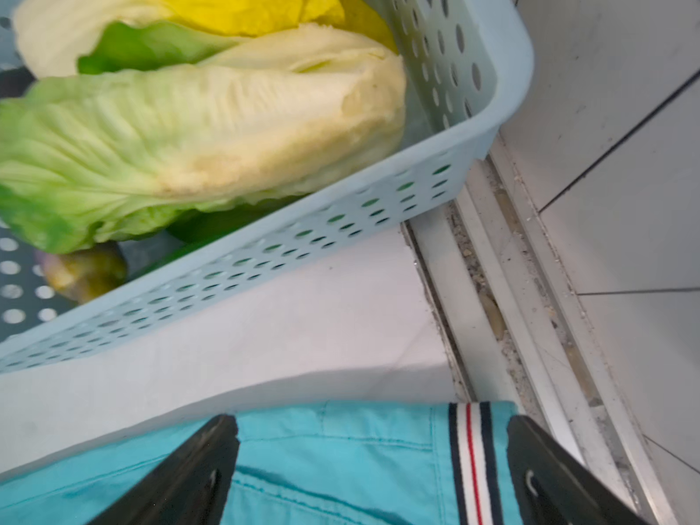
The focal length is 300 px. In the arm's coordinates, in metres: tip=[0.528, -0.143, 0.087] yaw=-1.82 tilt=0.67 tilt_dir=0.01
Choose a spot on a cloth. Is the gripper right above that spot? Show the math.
Cloth: pixel (334, 463)
Spot straight below the gripper: (400, 386)
Error right in the picture ≈ -0.032 m
Error up in the picture ≈ -0.035 m
Picture right, in the arm's axes = (cos(yaw), sin(yaw)) = (cos(-1.82), sin(-1.82)) = (-0.247, -0.969)
Picture up, in the arm's axes = (-sin(yaw), cos(yaw)) = (0.969, -0.247)
Move = error right × picture right + error up × picture up = -0.032 × (-0.247, -0.969) + (-0.035) × (0.969, -0.247) = (-0.026, 0.040) m
New position = tip + move = (0.528, -0.143) + (-0.026, 0.040) = (0.502, -0.103) m
Length of the move = √((-0.026)² + 0.040²) = 0.048 m
Lined up (within 0.02 m)? 0.048 ≥ 0.02, so no
